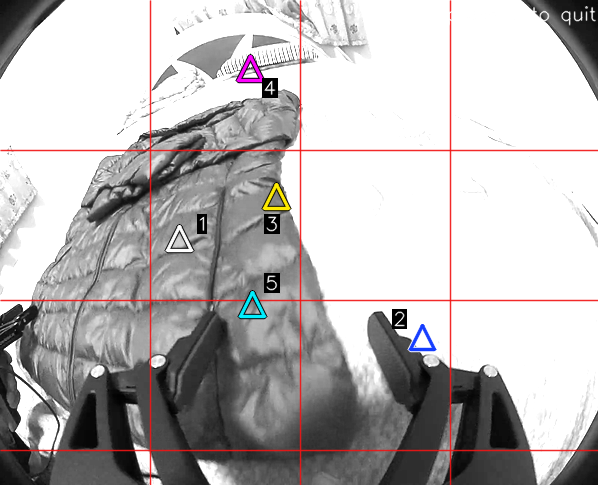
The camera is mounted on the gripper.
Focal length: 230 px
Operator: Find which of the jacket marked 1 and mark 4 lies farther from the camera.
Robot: Mark 4.
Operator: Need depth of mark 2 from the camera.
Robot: 99 mm.
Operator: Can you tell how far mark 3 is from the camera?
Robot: 177 mm.
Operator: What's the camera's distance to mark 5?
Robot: 115 mm.
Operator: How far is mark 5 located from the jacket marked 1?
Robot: 91 mm.
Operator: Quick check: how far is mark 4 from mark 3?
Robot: 1414 mm.
